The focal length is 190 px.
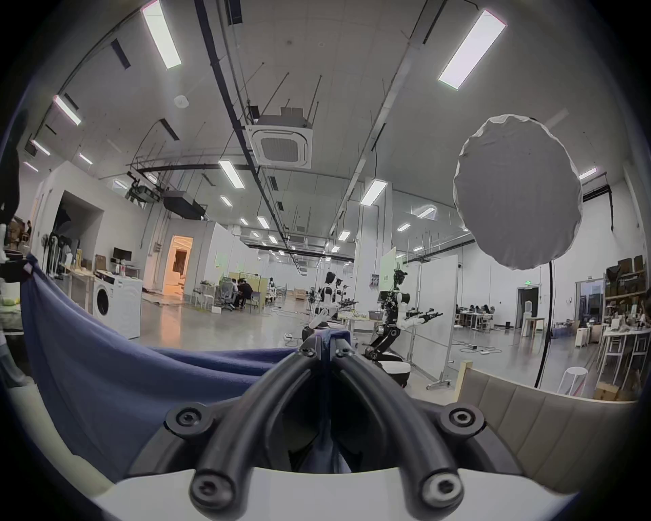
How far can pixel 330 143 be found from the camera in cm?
499.6

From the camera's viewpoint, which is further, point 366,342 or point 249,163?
point 366,342

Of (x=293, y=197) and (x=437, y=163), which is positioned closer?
(x=437, y=163)

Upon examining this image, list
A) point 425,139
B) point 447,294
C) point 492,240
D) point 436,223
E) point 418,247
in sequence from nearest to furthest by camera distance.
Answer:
point 492,240, point 447,294, point 425,139, point 436,223, point 418,247

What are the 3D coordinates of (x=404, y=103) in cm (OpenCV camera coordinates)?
(180.7, -359.0, 321.7)

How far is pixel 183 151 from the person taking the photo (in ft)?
16.258

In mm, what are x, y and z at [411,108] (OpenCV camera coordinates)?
(2006, -3545, 3289)

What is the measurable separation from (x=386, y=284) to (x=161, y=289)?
25.017 ft

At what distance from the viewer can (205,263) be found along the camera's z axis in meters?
6.112

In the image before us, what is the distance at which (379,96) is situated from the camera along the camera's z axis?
318.1 centimetres

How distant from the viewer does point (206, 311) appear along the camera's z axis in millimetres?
4939

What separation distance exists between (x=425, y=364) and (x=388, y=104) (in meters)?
4.273

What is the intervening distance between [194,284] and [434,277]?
7.181 metres

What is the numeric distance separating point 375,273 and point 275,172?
200.04 inches

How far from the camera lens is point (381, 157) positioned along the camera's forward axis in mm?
5199

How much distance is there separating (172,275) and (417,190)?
10013 millimetres

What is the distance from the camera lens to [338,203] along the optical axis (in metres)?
8.018

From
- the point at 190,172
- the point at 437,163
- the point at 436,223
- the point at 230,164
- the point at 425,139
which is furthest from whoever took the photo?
the point at 436,223

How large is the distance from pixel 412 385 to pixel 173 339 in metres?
3.658

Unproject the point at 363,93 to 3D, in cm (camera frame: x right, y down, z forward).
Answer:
(84.8, -371.8, 316.8)

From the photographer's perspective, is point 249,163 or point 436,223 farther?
point 436,223

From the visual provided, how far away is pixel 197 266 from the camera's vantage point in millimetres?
6066

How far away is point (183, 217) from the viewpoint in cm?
610.2
